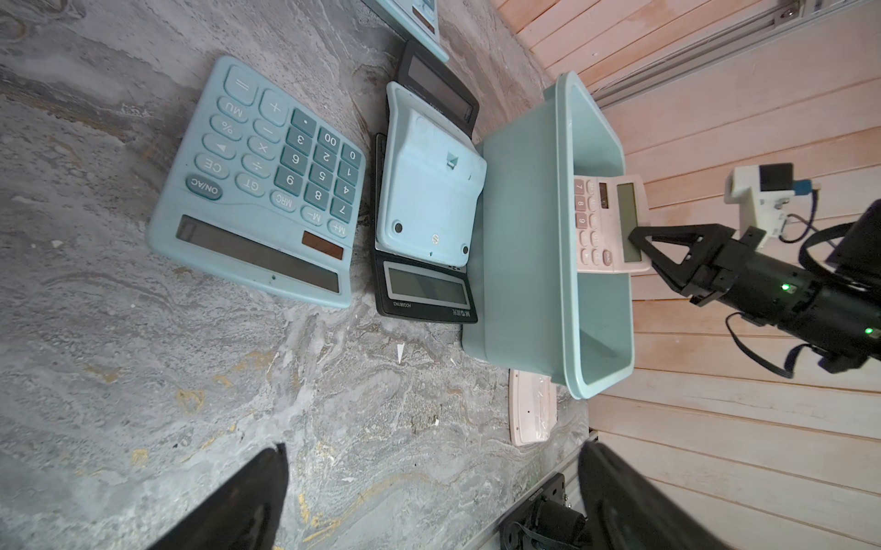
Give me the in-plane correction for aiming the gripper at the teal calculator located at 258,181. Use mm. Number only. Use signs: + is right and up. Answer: [-112, +52]
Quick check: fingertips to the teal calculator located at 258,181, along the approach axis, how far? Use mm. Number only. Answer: 143
